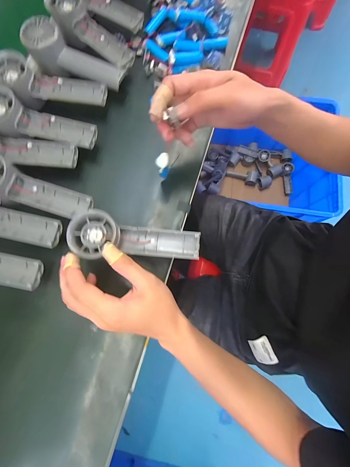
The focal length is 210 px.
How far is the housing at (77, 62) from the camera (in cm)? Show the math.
Edge pixels: (23, 22), (118, 90)
Actual span ≈ 17.7 cm
Span in pixels = √((118 − 23)² + (90 − 22)²) = 117 px
Depth = focal length × actual span / span in pixels = 210 × 17.7 / 117 = 31.8 cm
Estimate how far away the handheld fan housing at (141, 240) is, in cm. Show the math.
Edge pixels: (66, 234), (200, 234)
Actual span ≈ 17.2 cm
Span in pixels = 200 − 66 = 134 px
Depth = focal length × actual span / span in pixels = 210 × 17.2 / 134 = 27.0 cm
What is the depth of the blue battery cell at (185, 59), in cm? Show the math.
Edge pixels: (171, 59), (203, 56)
Actual span ≈ 5.2 cm
Span in pixels = √((203 − 171)² + (59 − 56)²) = 32 px
Depth = focal length × actual span / span in pixels = 210 × 5.2 / 32 = 34.1 cm
